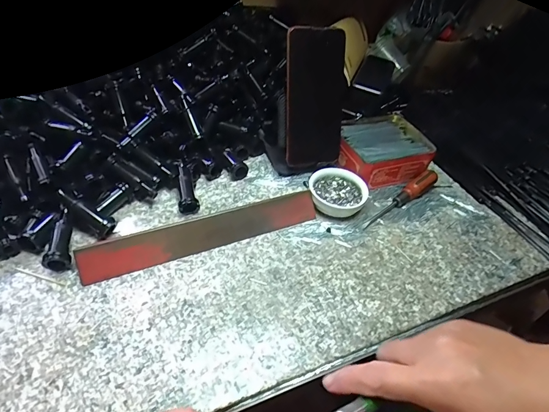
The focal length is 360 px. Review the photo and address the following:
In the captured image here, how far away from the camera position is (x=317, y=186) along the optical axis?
0.470 m

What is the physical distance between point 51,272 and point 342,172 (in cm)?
34.9

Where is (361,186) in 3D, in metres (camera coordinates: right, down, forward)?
(0.111, -0.025, 0.461)

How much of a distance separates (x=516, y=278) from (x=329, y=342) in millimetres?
241

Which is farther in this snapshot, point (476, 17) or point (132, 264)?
point (476, 17)

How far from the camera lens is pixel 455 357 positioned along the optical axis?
216 millimetres

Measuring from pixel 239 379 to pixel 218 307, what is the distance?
69mm

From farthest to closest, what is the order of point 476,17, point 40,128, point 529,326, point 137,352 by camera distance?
1. point 529,326
2. point 476,17
3. point 40,128
4. point 137,352

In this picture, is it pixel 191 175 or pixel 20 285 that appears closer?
pixel 20 285

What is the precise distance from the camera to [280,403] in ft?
1.040

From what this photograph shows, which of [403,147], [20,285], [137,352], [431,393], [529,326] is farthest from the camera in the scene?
[529,326]

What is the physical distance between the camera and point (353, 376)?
0.773ft

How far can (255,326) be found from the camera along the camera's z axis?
1.102ft

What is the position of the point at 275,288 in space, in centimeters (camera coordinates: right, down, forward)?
(0.1, 8.4, 36.8)

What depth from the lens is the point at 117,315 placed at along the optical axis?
329 millimetres

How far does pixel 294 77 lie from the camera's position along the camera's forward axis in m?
0.444

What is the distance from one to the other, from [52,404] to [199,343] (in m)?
0.116

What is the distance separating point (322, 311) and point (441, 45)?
0.595 metres

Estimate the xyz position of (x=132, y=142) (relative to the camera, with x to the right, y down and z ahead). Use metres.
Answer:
(-0.172, -0.077, 0.436)

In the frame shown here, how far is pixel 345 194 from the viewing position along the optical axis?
46.7cm

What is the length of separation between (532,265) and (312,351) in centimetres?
29.7

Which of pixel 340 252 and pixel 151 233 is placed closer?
pixel 151 233

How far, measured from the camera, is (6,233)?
1.218 feet
